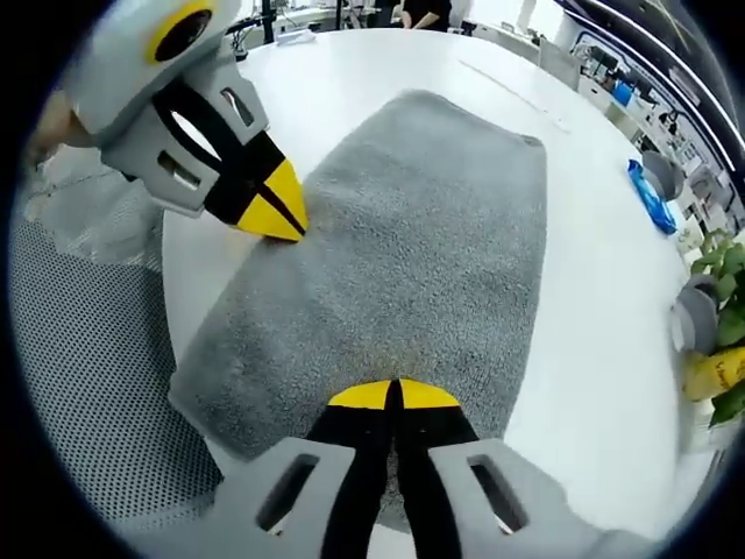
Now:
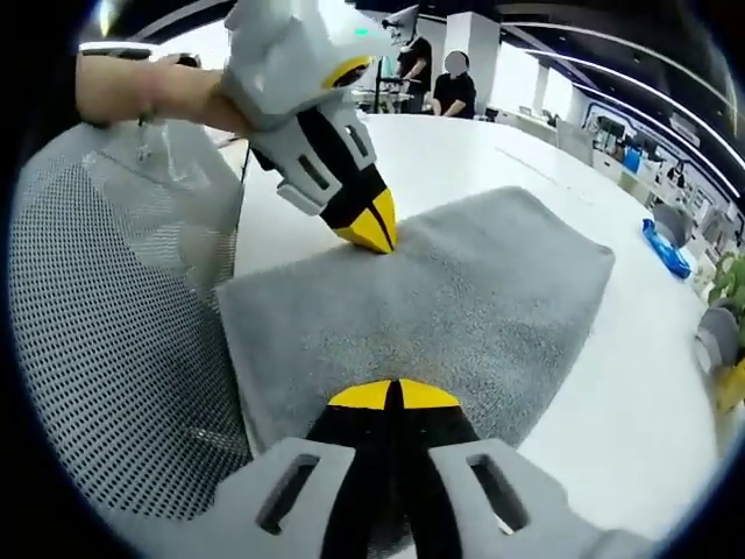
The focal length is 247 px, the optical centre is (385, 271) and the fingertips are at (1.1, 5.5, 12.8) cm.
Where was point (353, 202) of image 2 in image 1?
[243, 188]
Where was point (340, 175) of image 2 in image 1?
[215, 161]
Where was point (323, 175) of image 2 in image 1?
[190, 169]
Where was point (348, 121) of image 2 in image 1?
[226, 83]
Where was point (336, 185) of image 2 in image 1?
[212, 177]
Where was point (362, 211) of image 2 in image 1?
[252, 200]
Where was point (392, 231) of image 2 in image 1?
[299, 207]
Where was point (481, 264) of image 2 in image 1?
[413, 212]
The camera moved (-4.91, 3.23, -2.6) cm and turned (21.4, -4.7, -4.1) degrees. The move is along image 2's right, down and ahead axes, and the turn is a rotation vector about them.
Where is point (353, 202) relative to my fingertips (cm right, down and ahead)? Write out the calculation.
Same point in image 1: (243, 188)
Lens distortion: too large to triangulate
Depth ≈ 16.1 cm
Right of the camera ≈ -2.2 cm
Down from the camera ≈ -4.7 cm
From the fingertips = (right, down, depth) − fingertips = (-2.2, -4.7, 16.1) − (1.1, 5.5, 12.8) = (-3.3, -10.2, 3.3) cm
Is that point where the fingertips would close? no
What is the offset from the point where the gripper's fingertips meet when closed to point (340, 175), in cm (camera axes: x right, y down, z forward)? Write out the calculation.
Same point in image 1: (215, 161)
Lens distortion: too large to triangulate
Depth ≈ 15.8 cm
Right of the camera ≈ -3.1 cm
Down from the camera ≈ -6.6 cm
From the fingertips = (right, down, depth) − fingertips = (-3.1, -6.6, 15.8) − (1.1, 5.5, 12.8) = (-4.2, -12.1, 3.0) cm
Is that point where the fingertips would close? no
